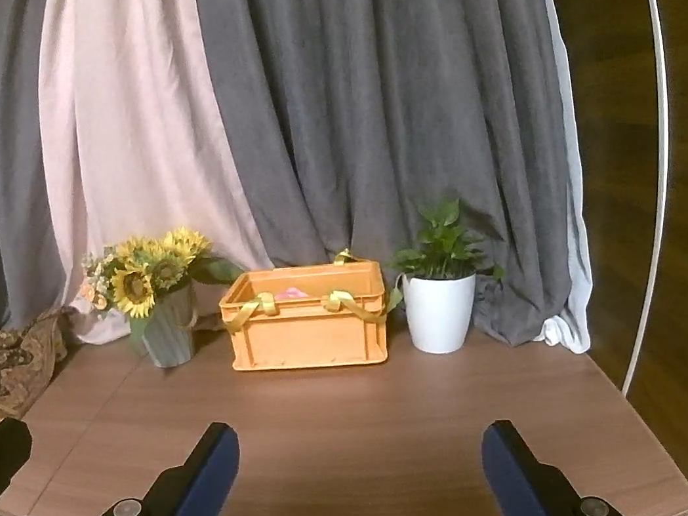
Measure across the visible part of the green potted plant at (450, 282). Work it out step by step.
Real size: about 25.0 cm
Edges: (432, 208), (464, 338)
Size in pixels = sqrt((464 - 432)^2 + (338 - 208)^2) = 134 px
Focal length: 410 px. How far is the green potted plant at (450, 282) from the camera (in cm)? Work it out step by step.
Distance from the camera = focal length * real size / size in pixels = 410 * 25.0 / 134 = 76.5 cm
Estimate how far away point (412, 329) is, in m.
0.764
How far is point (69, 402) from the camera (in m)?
0.652
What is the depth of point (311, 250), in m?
0.841
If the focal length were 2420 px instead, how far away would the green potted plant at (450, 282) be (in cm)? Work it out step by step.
Distance from the camera = focal length * real size / size in pixels = 2420 * 25.0 / 134 = 451.5 cm
